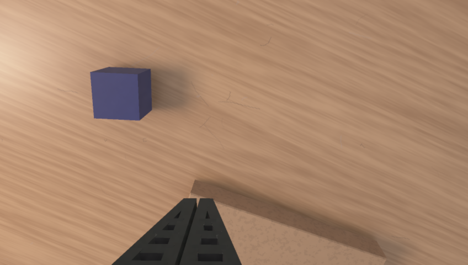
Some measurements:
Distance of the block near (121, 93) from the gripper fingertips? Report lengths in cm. 12.4 centimetres.
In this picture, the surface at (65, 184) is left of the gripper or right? Left.
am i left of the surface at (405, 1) Yep.
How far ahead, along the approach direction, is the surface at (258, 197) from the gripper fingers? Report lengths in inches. 5.3 inches.
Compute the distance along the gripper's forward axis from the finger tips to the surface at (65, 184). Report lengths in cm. 13.7 centimetres.
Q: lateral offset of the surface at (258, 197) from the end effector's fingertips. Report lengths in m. Right: 0.028 metres.
